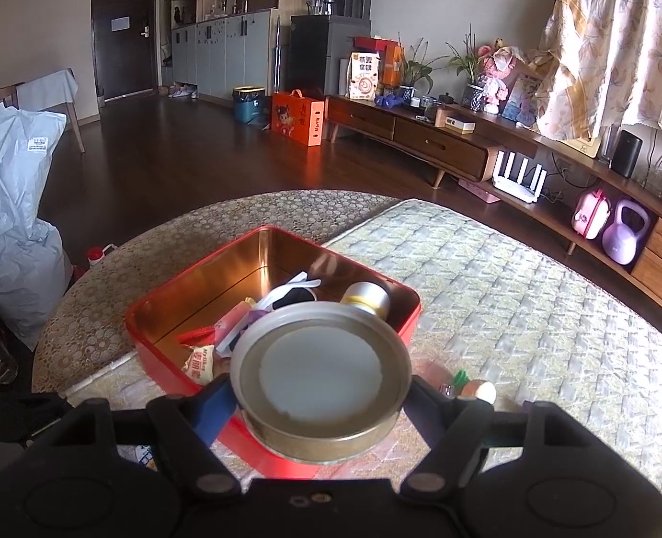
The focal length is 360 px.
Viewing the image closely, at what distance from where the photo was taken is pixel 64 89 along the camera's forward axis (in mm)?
1873

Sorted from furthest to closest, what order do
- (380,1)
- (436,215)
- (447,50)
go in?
(380,1) → (447,50) → (436,215)

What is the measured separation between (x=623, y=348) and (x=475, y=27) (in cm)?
192.7

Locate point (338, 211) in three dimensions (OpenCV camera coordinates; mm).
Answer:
(12, -88, 547)

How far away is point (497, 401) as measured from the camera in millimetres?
284

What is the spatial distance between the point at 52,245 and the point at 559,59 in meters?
2.003

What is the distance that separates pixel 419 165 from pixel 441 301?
1.903 meters

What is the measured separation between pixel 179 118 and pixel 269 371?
3.488 metres

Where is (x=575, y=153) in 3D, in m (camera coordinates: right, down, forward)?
(1.122, -0.558, 1.304)

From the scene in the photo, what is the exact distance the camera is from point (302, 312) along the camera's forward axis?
15.7 centimetres

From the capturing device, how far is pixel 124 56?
3872 mm

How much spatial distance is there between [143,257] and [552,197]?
6.035 feet

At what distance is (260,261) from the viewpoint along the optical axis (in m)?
0.387

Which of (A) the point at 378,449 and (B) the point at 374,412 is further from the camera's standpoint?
(A) the point at 378,449

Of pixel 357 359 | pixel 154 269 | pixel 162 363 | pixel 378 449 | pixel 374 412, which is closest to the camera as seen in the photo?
pixel 374 412

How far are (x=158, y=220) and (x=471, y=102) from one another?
163.7 centimetres

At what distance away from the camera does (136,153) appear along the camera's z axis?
218.2 cm

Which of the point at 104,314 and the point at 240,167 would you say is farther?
the point at 240,167

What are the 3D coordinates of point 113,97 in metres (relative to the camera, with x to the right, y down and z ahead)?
(-3.112, -2.582, 4.055)

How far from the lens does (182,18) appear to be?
3.533 metres

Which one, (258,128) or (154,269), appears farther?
(258,128)

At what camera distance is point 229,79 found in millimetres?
3007

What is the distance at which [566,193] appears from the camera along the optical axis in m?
1.525
